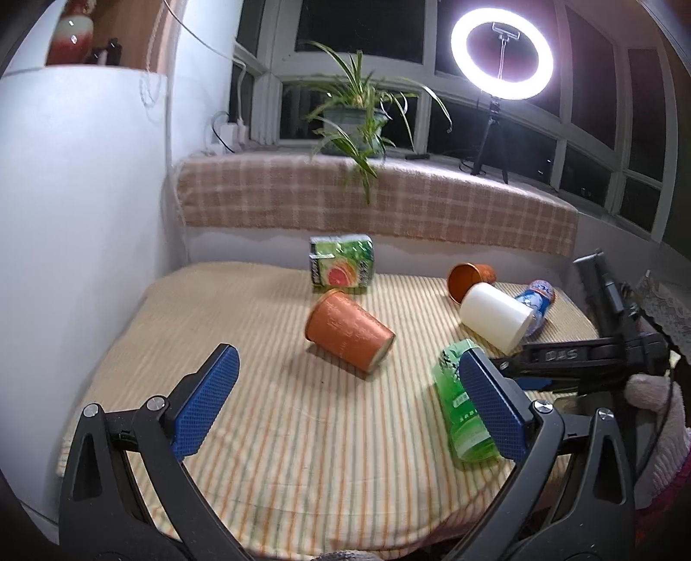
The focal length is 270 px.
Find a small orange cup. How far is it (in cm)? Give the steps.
Position in the image: (339, 326)
Edge pixels: (333, 353), (364, 310)
Span in pixels = √((364 - 333)² + (353 - 310)²) = 53 px
Real span ≈ 5.8 cm
Distance = focal length × real span / span in pixels = 270 × 5.8 / 53 = 29.5 cm
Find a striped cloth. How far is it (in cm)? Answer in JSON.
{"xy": [318, 456], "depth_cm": 18.9}
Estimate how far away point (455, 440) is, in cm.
18.2
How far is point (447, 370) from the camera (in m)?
0.231
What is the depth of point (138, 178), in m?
0.333
